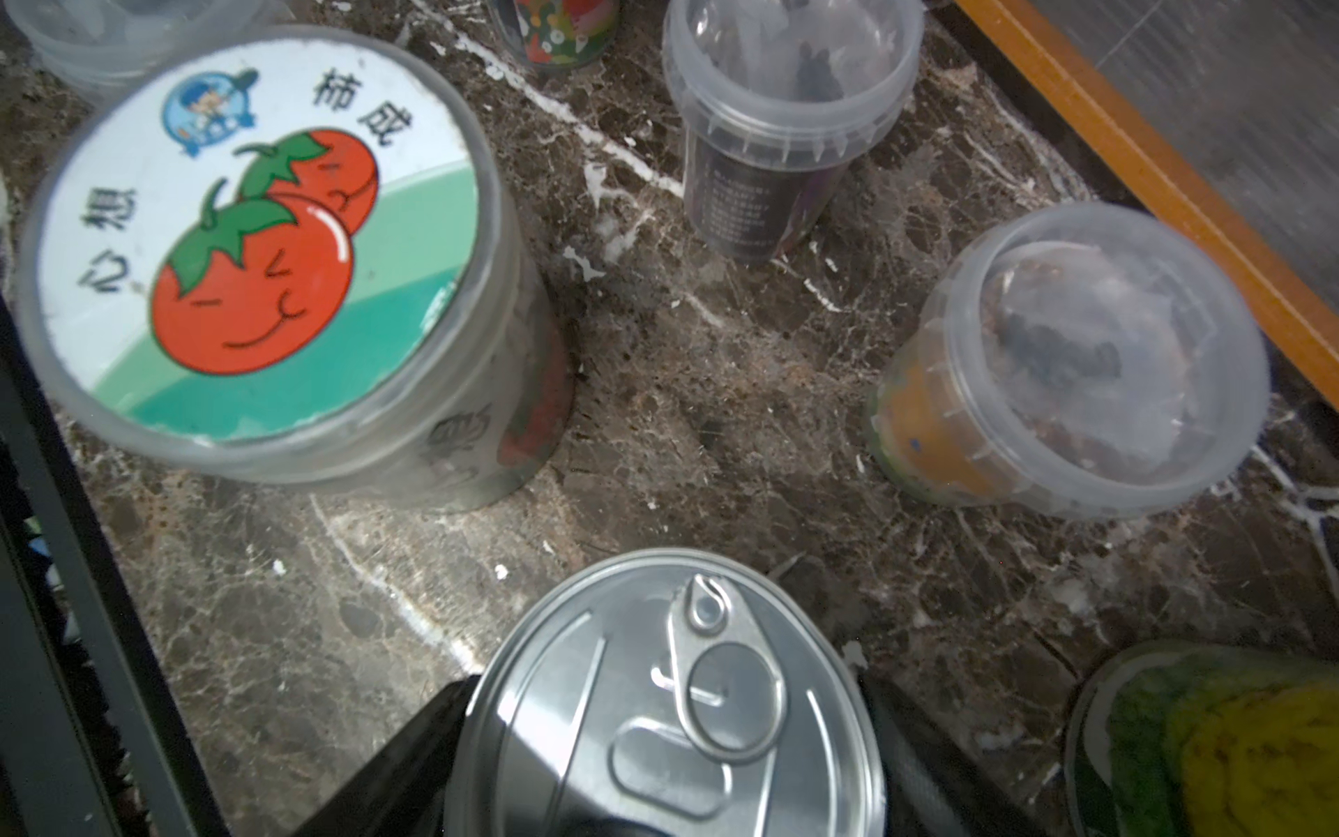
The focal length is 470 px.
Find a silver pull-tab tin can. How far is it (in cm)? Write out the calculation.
Pixel: (666, 695)
Opposite edges: (478, 692), (859, 692)
Span in the image = 859 - 478 = 381 px
Actual span ≈ 6.3 cm
Depth = focal length · actual span / span in the image = 470 · 6.3 / 381 = 7.8 cm
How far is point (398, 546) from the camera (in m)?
0.154
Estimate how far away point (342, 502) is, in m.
0.157
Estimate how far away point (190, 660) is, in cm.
14.6
